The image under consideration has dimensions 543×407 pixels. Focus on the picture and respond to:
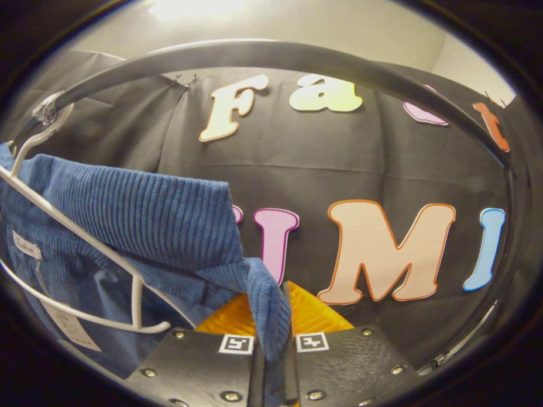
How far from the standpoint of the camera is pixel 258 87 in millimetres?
614

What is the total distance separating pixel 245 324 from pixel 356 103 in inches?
25.55

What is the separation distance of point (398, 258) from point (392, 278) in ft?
0.204

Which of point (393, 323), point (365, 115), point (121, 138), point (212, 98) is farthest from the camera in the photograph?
point (212, 98)

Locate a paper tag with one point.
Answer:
(69, 331)

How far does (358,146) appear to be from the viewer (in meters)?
0.442

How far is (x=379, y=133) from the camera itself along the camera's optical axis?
43.1 cm

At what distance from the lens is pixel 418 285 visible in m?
0.329

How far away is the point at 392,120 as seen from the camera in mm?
421

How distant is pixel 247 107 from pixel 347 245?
0.612m

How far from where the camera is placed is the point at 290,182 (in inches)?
19.10

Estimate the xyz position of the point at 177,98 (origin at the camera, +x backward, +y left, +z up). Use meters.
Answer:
(-0.772, 0.517, 0.656)

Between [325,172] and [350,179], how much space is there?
0.069 m

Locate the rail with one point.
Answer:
[271,53]

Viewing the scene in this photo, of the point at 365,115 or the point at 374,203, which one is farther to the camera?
the point at 365,115

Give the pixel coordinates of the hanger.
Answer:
[71,230]

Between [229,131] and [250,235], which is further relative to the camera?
[229,131]

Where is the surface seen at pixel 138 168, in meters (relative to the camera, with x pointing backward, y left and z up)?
(-0.607, 0.538, 0.163)

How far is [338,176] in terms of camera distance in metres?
0.445

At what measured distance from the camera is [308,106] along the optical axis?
1.720 ft
